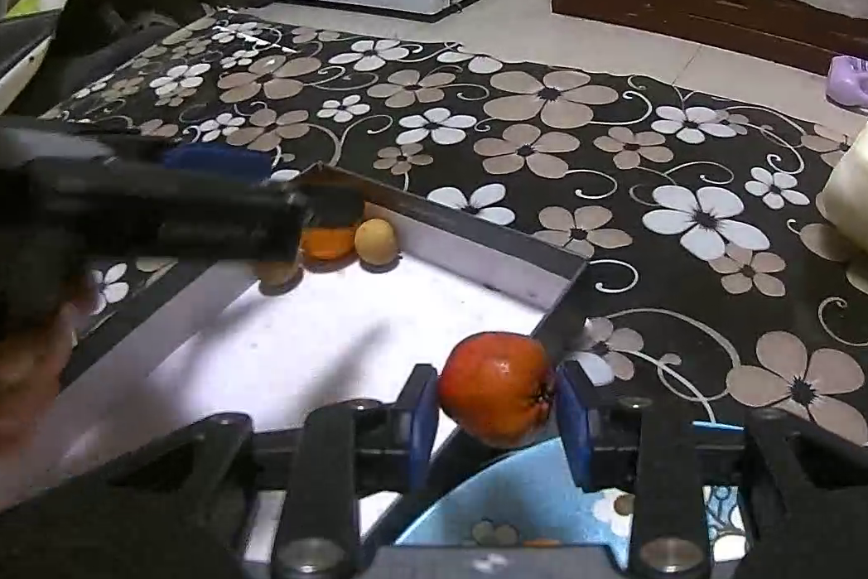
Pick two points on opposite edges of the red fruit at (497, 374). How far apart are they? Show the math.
Physical size ~ 2.7 cm
Endpoints: (486, 444), (505, 331)
Apparent size = sqrt((505 - 486)**2 + (444 - 331)**2) = 115 px
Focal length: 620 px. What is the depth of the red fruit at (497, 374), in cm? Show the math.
Depth = focal length * physical size / apparent size = 620 * 2.7 / 115 = 14.6 cm
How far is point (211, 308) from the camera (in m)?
0.305
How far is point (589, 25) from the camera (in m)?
1.810
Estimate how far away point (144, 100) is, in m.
0.541
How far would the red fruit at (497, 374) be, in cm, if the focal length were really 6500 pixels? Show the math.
Depth = focal length * physical size / apparent size = 6500 * 2.7 / 115 = 152.6 cm
